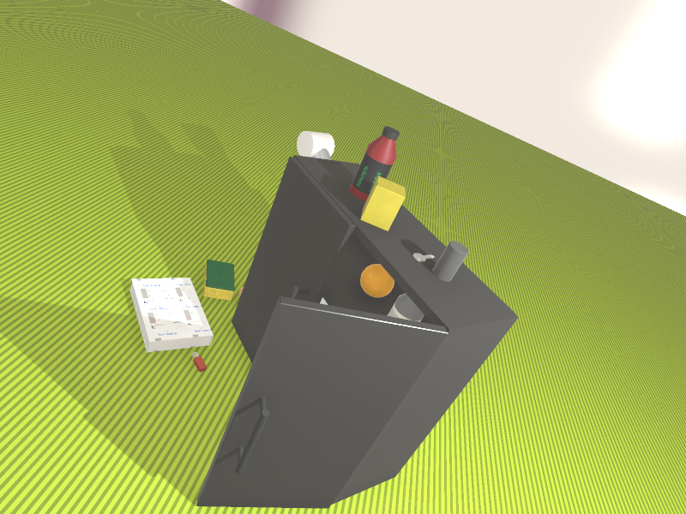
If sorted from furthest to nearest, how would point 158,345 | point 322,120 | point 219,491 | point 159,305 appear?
point 322,120, point 159,305, point 158,345, point 219,491

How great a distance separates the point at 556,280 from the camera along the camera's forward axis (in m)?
2.195

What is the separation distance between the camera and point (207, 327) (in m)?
1.069

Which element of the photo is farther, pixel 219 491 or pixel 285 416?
pixel 219 491

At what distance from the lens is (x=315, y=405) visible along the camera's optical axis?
676mm

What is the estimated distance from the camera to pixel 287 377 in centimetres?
62.9

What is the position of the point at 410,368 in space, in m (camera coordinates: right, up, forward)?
(0.096, -0.159, 0.665)

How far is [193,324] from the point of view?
1.062 m

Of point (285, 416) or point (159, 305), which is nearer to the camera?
point (285, 416)

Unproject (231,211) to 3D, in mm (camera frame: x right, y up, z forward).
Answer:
(-380, 156, 1588)

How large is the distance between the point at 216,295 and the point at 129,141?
2.820 feet

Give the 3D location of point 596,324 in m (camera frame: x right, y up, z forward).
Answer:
(1.069, -0.284, 1.972)

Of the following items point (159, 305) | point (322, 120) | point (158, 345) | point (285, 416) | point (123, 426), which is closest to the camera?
point (285, 416)

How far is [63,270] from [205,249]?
372mm

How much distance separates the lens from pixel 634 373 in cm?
174.8

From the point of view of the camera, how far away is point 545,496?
109.1 centimetres

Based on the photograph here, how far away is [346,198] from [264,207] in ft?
2.880

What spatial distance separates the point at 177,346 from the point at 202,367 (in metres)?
0.081

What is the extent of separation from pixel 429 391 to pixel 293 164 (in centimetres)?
49.3

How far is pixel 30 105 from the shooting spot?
5.406 ft

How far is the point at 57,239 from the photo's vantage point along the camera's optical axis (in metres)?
1.163

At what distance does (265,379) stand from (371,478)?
410mm
